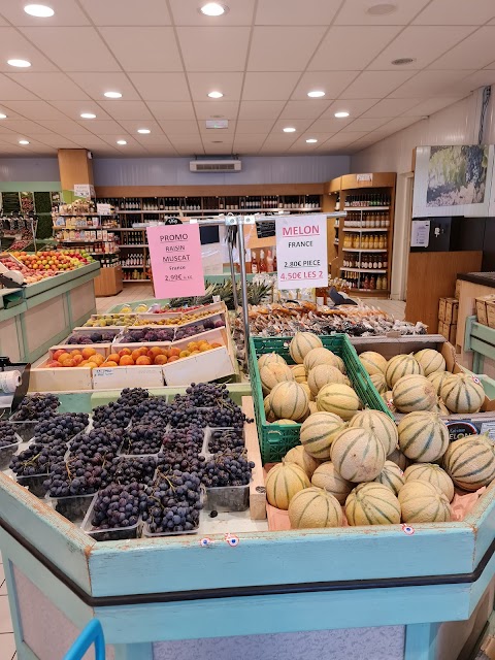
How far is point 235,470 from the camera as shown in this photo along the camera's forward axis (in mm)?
1483

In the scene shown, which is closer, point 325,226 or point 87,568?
point 87,568

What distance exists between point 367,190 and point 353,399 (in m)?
9.82

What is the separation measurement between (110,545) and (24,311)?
5214 mm

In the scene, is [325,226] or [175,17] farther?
[175,17]

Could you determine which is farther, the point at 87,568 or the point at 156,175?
the point at 156,175

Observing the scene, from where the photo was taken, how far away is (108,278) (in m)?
11.5

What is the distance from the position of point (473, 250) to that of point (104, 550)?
21.5ft

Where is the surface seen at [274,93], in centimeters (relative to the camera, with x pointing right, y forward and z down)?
(36, 640, -315)

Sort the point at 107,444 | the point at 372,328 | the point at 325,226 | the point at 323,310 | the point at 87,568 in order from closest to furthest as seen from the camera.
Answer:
the point at 87,568 < the point at 107,444 < the point at 325,226 < the point at 372,328 < the point at 323,310

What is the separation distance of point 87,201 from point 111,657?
11.4 metres

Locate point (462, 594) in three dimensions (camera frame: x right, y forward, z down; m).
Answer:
(0.50, 1.11, 0.61)

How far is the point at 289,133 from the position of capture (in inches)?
376

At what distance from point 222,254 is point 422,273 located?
3954mm

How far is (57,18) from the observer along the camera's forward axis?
3.96m

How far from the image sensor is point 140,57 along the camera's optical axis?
4949 mm

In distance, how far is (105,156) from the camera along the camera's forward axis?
41.0 ft

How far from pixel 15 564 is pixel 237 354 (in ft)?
5.60

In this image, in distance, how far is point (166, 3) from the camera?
371 cm

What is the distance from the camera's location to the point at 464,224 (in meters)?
6.57

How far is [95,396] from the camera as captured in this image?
2.25 metres

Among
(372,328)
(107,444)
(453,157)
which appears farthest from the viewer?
(453,157)

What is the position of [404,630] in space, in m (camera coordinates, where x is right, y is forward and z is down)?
(0.39, 1.20, 0.75)
